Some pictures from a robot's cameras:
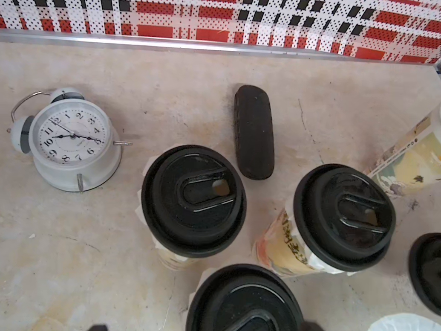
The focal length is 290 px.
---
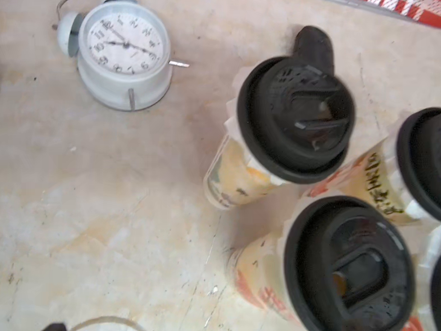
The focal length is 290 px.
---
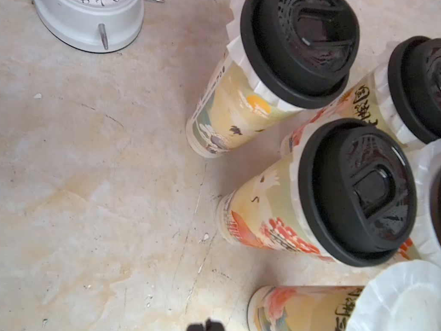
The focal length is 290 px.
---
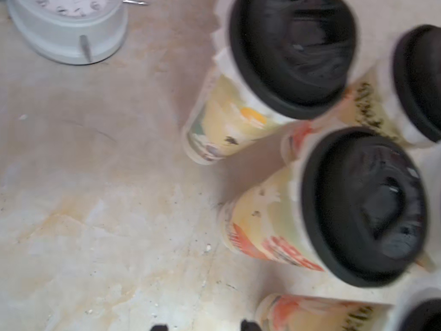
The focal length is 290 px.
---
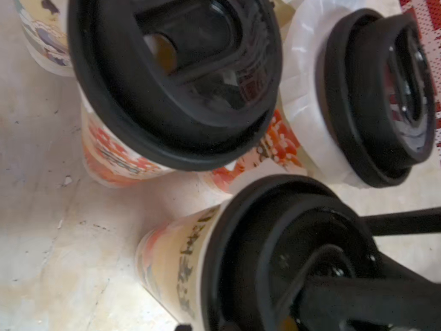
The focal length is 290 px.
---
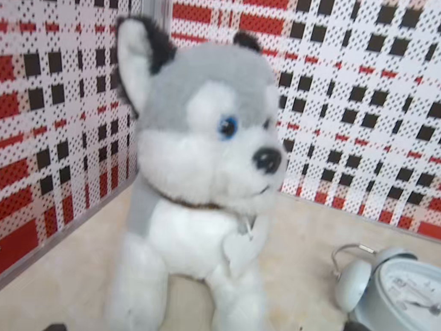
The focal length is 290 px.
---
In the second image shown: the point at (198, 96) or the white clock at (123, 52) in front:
the white clock at (123, 52)
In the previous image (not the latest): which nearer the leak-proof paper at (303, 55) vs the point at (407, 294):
the point at (407, 294)
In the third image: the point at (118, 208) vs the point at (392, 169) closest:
the point at (392, 169)
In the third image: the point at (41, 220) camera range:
256 millimetres
